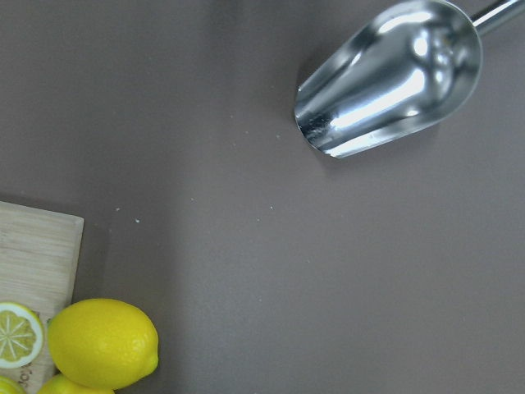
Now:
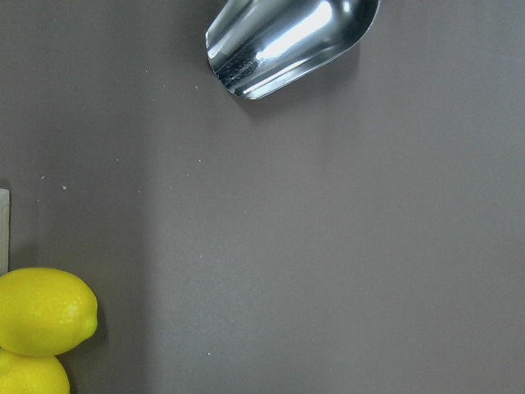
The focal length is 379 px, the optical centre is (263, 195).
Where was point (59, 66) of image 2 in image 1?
[147, 104]
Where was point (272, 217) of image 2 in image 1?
[333, 271]
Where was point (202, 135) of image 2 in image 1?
[276, 184]
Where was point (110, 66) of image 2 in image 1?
[197, 108]
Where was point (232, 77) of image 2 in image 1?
[314, 130]
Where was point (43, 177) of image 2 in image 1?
[117, 209]
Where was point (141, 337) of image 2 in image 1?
[191, 373]
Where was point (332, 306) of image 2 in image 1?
[380, 362]
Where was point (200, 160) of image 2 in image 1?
[271, 208]
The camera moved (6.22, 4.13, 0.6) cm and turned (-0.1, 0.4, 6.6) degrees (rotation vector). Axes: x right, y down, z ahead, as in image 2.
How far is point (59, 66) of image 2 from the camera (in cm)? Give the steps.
Same point in image 1: (147, 104)
Lens distortion: small
Corrected for the turn = (147, 104) rotated by (0.1, -0.4, -6.6) degrees = (134, 117)
Parallax in x = 134 - 59 = 75 px
Pixels from centre = 134 - 263 = -129 px
Depth = (focal length × move right - pixels from centre × move ahead) / parallax = (379 × 6.22 - (-129) × 0.6) / 75 = (2357.38 - (-77.4)) / 75 = 2434.78 / 75 = 32.5 cm
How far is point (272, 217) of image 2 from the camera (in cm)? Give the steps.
Same point in image 1: (333, 271)
Lens distortion: small
Corrected for the turn = (333, 271) rotated by (0.1, -0.4, -6.6) degrees = (338, 262)
Parallax in x = 338 - 272 = 66 px
Pixels from centre = 338 - 263 = 75 px
Depth = (focal length × move right - pixels from centre × move ahead) / parallax = (379 × 6.22 - 75 × 0.6) / 66 = (2357.38 - 45) / 66 = 2312.38 / 66 = 35.0 cm
